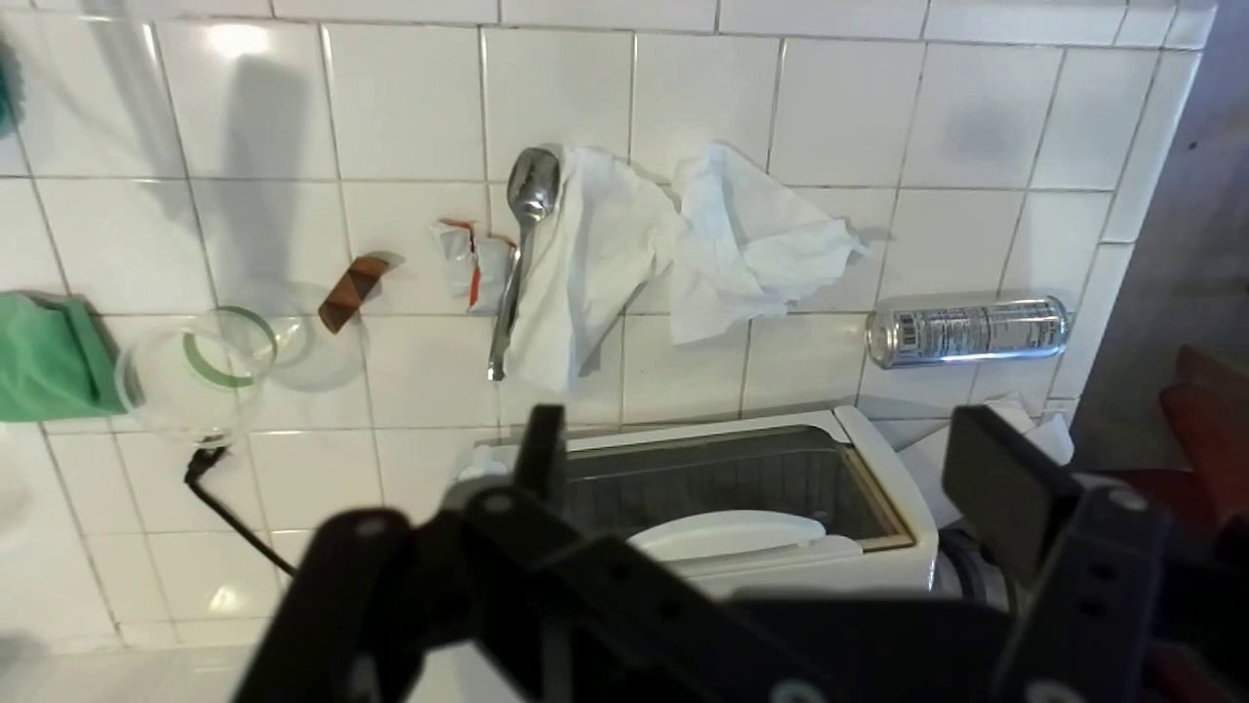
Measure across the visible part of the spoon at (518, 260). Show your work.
Real size ~ 20.3 cm
Edge pixels: (495, 380), (541, 149)
Size in the image = sqrt((541 - 495)**2 + (380 - 149)**2) = 236 px
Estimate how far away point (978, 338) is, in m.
0.618
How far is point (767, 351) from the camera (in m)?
0.653
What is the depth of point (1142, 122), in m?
0.594
